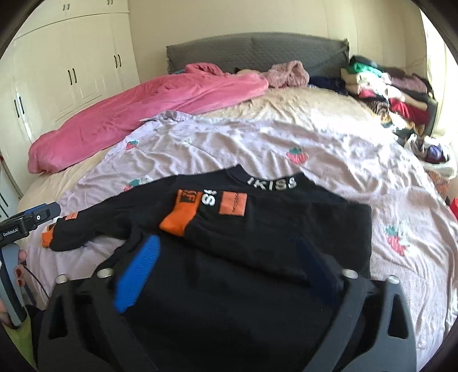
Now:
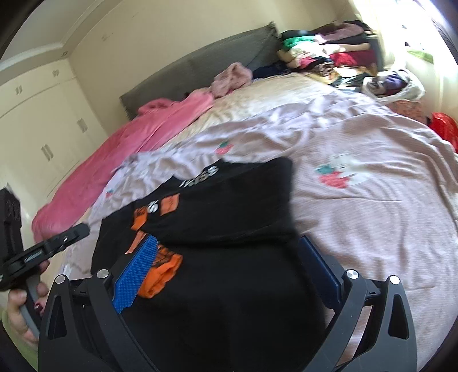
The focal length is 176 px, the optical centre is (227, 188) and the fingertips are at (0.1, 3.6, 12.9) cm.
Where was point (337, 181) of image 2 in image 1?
[398, 247]
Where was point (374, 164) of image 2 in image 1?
[422, 243]
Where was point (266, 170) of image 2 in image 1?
[354, 213]
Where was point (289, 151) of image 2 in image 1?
[367, 197]
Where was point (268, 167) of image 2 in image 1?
[357, 210]
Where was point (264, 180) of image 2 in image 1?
[351, 223]
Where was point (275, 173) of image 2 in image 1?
[363, 220]
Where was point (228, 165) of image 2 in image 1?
[312, 185]
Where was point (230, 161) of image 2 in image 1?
[313, 181]
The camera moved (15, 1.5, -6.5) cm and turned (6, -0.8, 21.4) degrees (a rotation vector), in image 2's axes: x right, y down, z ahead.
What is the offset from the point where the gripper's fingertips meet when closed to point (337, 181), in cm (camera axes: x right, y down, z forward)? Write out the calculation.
Match in image 1: (398, 247)
Lens distortion: too large to triangulate
Estimated depth ≈ 23.3 cm
Right of the camera ≈ 17.0 cm
Down from the camera ≈ -1.0 cm
Offset = (right, down, depth) − fingertips = (17.0, -1.0, 23.3) − (0.1, 3.6, 12.9) = (16.9, -4.6, 10.4) cm
If I closed now, would that point be between the fingertips? no
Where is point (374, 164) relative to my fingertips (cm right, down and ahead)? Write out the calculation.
Match in image 1: (422, 243)
Lens distortion: too large to triangulate
Estimated depth ≈ 21.3 cm
Right of the camera ≈ 24.2 cm
Down from the camera ≈ -3.9 cm
Offset = (right, down, depth) − fingertips = (24.2, -3.9, 21.3) − (0.1, 3.6, 12.9) = (24.1, -7.5, 8.4) cm
If I closed now, would that point be between the fingertips? no
